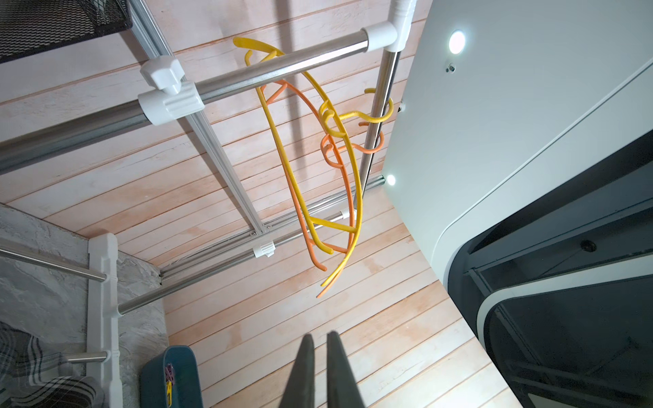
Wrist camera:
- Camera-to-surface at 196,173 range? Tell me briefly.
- 561 mm or so.
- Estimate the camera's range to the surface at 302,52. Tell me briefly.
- 235 mm.
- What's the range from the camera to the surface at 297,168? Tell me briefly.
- Its depth is about 721 mm.
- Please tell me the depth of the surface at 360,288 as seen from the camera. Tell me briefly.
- About 810 mm.
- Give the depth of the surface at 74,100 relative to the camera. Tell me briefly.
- Maybe 346 mm.
